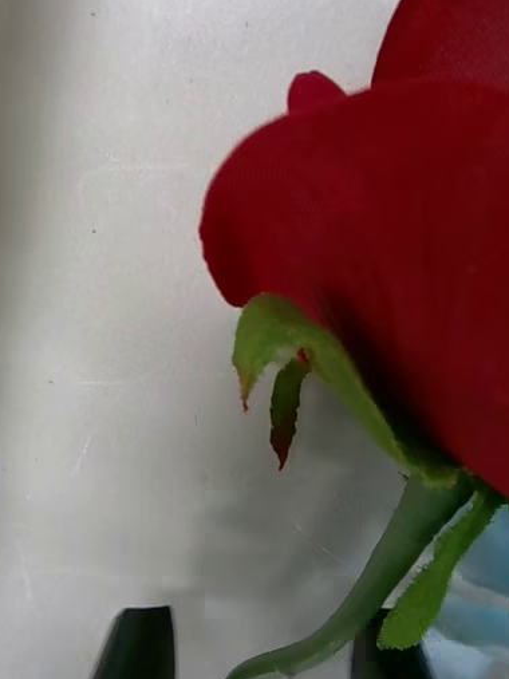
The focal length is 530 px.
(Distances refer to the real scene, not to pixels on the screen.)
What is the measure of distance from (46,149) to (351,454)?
0.277ft

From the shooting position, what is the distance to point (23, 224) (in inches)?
3.96

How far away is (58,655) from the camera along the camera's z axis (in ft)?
0.40

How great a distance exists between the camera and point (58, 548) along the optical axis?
0.12 meters

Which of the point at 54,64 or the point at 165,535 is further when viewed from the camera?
the point at 165,535

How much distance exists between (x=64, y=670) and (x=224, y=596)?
0.146 feet

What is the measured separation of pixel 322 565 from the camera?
117 mm

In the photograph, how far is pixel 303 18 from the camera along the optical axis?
0.09m

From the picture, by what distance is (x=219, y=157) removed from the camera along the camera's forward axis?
9.8 centimetres

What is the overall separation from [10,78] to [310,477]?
0.10 meters

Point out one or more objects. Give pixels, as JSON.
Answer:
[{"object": "stem", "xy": [350, 615]}]

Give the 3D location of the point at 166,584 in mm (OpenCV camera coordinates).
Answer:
(-20, 56, 118)

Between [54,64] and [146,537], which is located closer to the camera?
[54,64]

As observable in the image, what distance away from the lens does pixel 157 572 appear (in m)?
0.12

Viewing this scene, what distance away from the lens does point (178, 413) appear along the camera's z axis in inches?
4.29

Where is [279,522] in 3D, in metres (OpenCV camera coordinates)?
(0.005, 0.041, 0.114)
